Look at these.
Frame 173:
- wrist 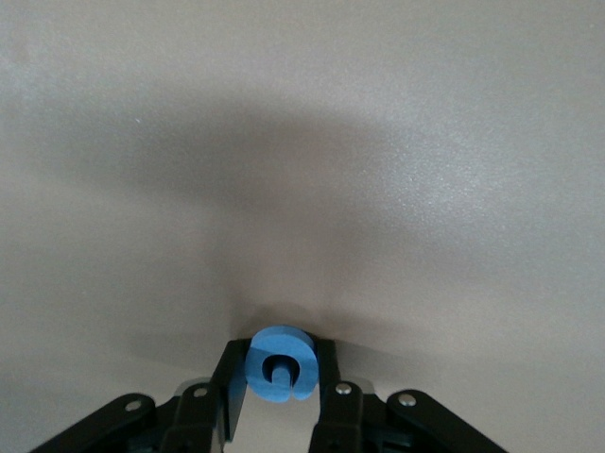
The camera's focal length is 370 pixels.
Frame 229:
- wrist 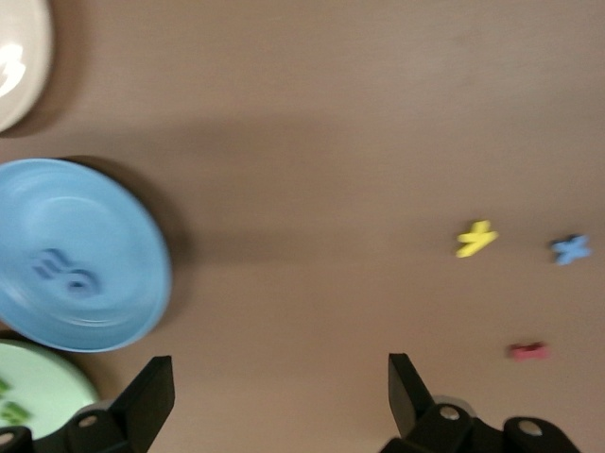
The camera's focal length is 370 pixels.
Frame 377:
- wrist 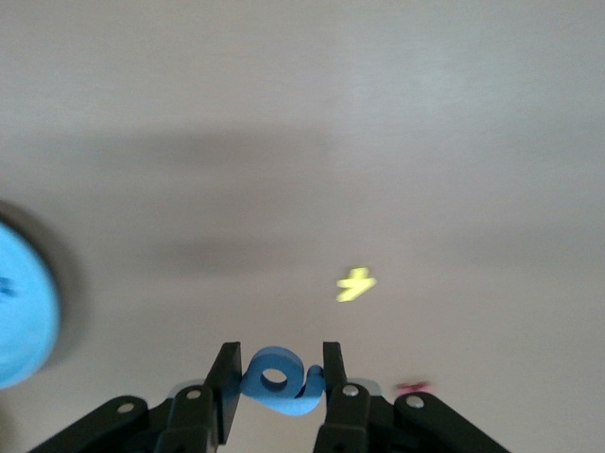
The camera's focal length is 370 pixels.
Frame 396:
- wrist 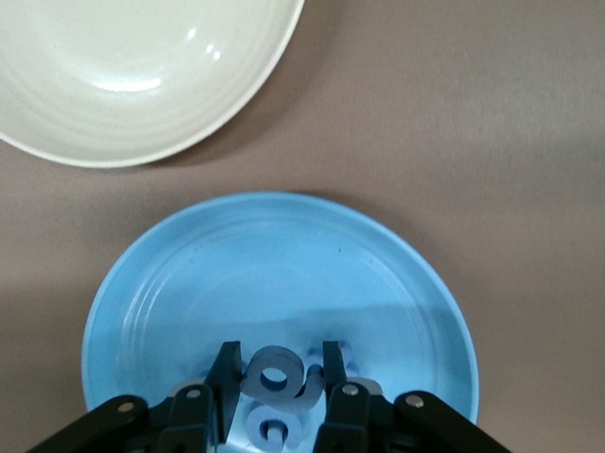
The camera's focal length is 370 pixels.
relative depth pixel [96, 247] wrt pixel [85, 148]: 29 millimetres
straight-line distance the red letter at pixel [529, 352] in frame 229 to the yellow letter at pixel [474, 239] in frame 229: 144 millimetres
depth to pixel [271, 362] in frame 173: 152 millimetres
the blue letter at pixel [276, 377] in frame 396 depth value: 159 millimetres
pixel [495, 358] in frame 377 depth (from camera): 380 millimetres
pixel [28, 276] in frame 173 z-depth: 154 millimetres
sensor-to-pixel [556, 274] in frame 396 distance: 185 millimetres
